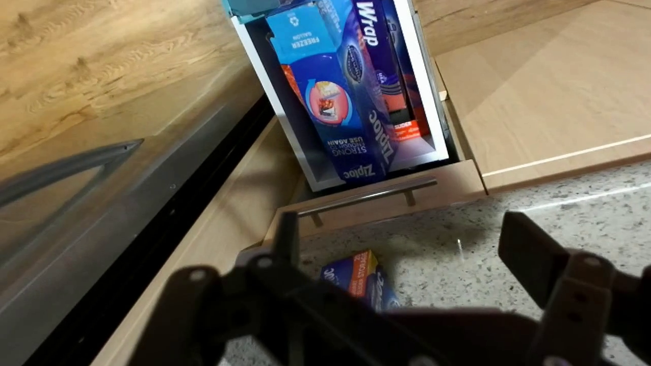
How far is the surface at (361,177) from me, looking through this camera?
0.614 m.
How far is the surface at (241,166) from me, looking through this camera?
0.546 m.
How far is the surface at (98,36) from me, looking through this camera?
1.265 m.
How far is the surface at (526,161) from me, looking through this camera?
0.462 m.
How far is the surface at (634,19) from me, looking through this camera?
0.728 m.
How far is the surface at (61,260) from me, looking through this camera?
0.322 m.
